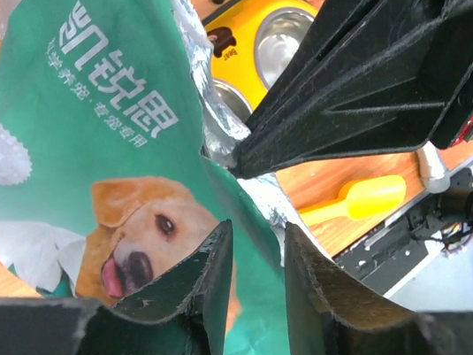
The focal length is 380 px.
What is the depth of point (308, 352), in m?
0.080
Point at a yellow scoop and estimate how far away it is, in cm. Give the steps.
Position in the image: (370, 197)
Edges: (349, 182), (356, 220)
Span in pixels = √((356 − 349)² + (220 − 182)²) = 39 px
Actual span ≈ 5.8 cm
Depth = focal length × actual span ÷ span in pixels = 380 × 5.8 ÷ 39 = 56.5 cm
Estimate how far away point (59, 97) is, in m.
0.172
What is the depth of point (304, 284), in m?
0.090
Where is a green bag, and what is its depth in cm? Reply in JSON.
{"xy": [102, 194], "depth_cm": 20.0}
